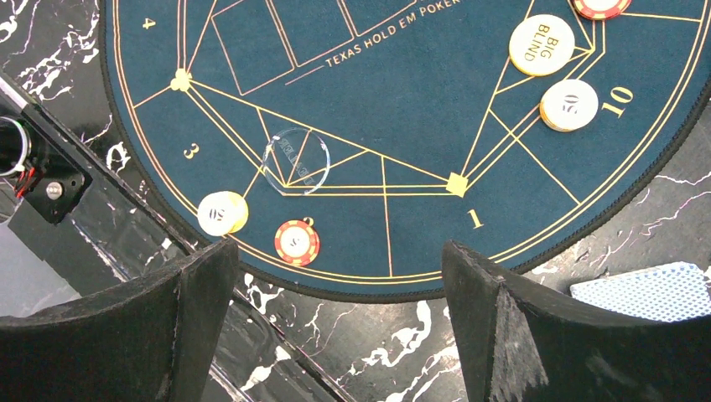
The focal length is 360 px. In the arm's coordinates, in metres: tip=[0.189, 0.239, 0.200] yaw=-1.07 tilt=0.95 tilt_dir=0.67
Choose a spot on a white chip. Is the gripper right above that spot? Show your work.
White chip: at (542, 43)
Going straight down, the gripper lands at: (389, 235)
Gap right in the image ≈ 0.130 m
Gap up in the image ≈ 0.159 m
Image right, in the arm's axes = (cos(yaw), sin(yaw)) = (cos(-1.07), sin(-1.07)) = (0.480, -0.877)
Image up, in the arm's axes = (-sin(yaw), cos(yaw)) = (0.877, 0.480)
Move = gap right × image right + gap up × image up = 0.130 × (0.480, -0.877) + 0.159 × (0.877, 0.480) = (0.202, -0.038) m
Target = tip + move = (0.189, 0.239) + (0.202, -0.038) = (0.391, 0.201) m
Length of the move = √(0.202² + (-0.038)²) = 0.206 m
Lined up (within 0.02 m)? 0.206 ≥ 0.02, so no
